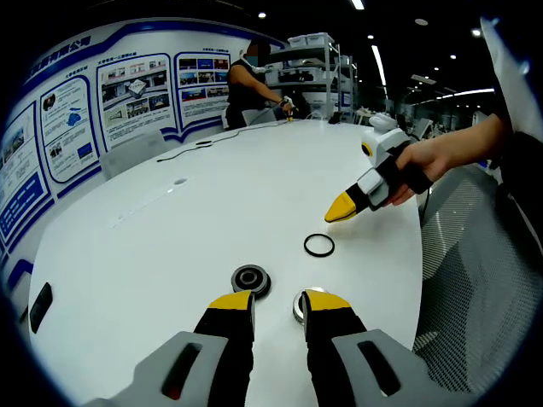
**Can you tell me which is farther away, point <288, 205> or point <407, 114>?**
point <407, 114>

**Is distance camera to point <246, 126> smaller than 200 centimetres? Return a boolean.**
True

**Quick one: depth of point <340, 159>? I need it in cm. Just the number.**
56

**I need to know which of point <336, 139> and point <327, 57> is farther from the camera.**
point <327, 57>

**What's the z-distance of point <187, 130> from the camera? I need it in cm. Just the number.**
211

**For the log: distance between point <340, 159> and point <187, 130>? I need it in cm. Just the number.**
223

